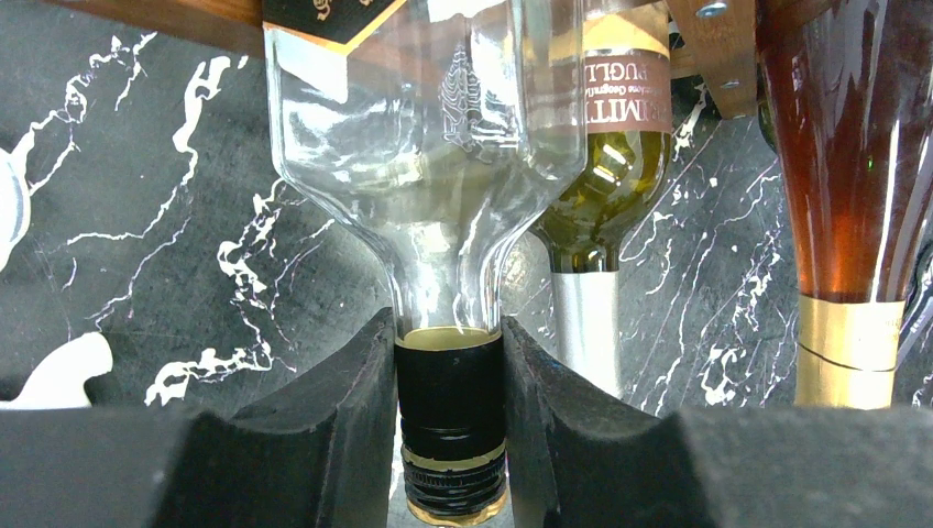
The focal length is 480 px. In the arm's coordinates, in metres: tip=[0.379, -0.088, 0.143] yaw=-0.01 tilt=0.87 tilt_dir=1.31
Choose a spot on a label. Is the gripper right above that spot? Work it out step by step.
Label: pixel (626, 77)
Where the gripper would land: (450, 325)
Offset right in the image ≈ 0.065 m
Offset up in the image ≈ 0.084 m
Image right, in the arm's axes = (cos(yaw), sin(yaw)) = (cos(-0.01), sin(-0.01)) = (1.000, -0.010)
Image up, in the arm's axes = (-sin(yaw), cos(yaw)) = (0.010, 1.000)
Move = offset right · image right + offset up · image up = 0.065 · (1.000, -0.010) + 0.084 · (0.010, 1.000) = (0.066, 0.083) m
Goal = tip + move = (0.379, -0.088) + (0.066, 0.083) = (0.445, -0.005) m
Length of the move = √(0.066² + 0.083²) = 0.106 m
Lined up (within 0.02 m)? 0.106 ≥ 0.02, so no
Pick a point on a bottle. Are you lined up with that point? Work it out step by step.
Bottle: pixel (846, 48)
Where the gripper would land: (450, 325)
Offset right in the image ≈ 0.119 m
Offset up in the image ≈ 0.086 m
Image right, in the arm's axes = (cos(yaw), sin(yaw)) = (cos(-0.01), sin(-0.01)) = (1.000, -0.010)
Image up, in the arm's axes = (-sin(yaw), cos(yaw)) = (0.010, 1.000)
Move = offset right · image right + offset up · image up = 0.119 · (1.000, -0.010) + 0.086 · (0.010, 1.000) = (0.120, 0.085) m
Goal = tip + move = (0.379, -0.088) + (0.120, 0.085) = (0.499, -0.003) m
Length of the move = √(0.120² + 0.085²) = 0.147 m
Lined up (within 0.02 m)? 0.147 ≥ 0.02, so no
